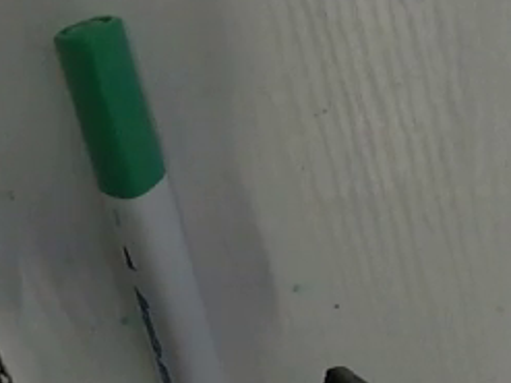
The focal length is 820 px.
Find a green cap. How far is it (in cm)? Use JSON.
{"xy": [94, 48], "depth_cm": 13.6}
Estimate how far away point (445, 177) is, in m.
0.158
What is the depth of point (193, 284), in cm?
16.2
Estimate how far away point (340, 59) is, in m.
0.145
